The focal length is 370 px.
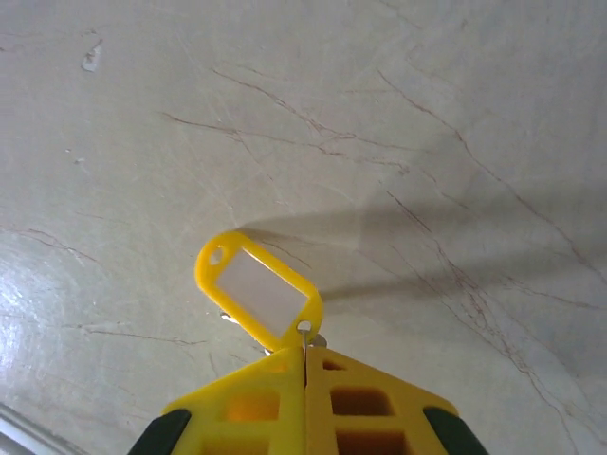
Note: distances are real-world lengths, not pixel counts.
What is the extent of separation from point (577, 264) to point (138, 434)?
0.171m

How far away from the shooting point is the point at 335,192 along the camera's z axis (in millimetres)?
113

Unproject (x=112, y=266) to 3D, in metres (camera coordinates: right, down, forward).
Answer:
(-0.071, 0.014, 0.140)

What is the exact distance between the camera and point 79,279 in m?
0.146

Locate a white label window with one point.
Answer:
(258, 289)

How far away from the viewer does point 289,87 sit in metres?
0.109

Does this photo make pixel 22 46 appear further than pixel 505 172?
Yes

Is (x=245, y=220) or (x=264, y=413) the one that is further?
(x=245, y=220)

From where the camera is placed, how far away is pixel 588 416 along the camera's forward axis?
0.354 ft

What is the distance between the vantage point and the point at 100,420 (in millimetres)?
159

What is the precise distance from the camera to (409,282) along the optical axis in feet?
0.370

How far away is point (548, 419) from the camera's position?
0.364 feet

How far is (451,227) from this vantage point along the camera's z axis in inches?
4.19

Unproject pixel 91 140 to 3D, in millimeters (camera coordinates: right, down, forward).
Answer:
(-73, -31, 131)

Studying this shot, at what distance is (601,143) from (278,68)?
0.088m

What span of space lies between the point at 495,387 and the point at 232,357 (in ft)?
0.285

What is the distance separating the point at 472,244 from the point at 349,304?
0.041 metres

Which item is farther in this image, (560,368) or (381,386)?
(560,368)

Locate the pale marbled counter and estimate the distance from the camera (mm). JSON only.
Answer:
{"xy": [455, 114], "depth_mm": 100}
